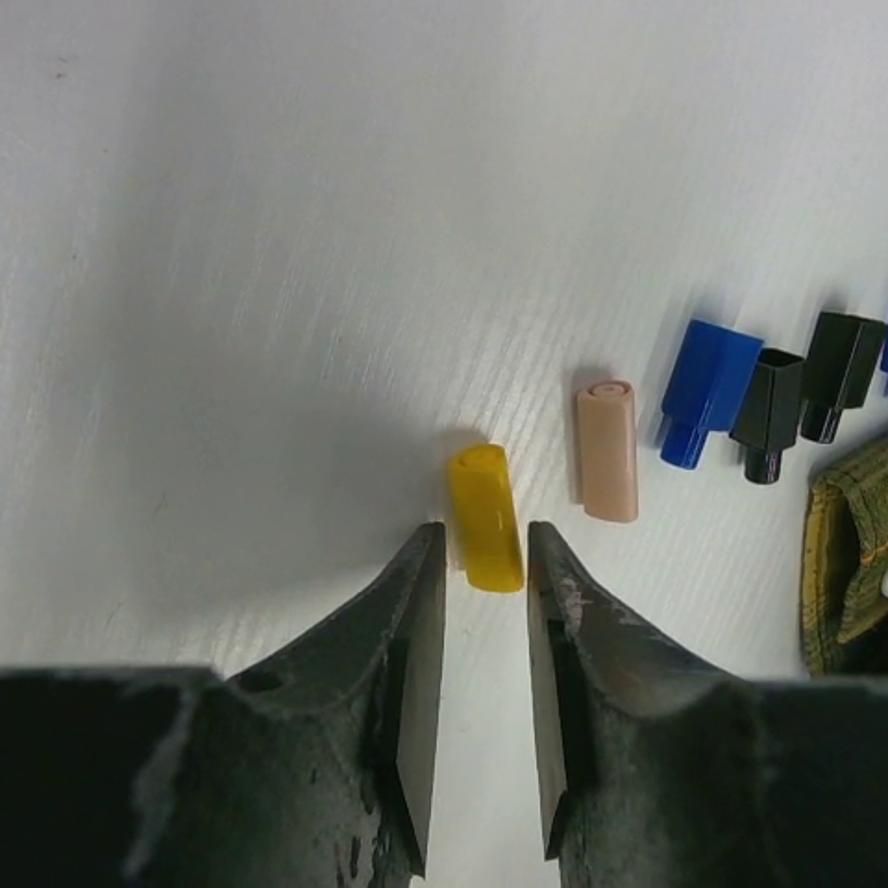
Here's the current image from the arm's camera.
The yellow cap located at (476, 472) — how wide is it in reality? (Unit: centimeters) 1.2cm
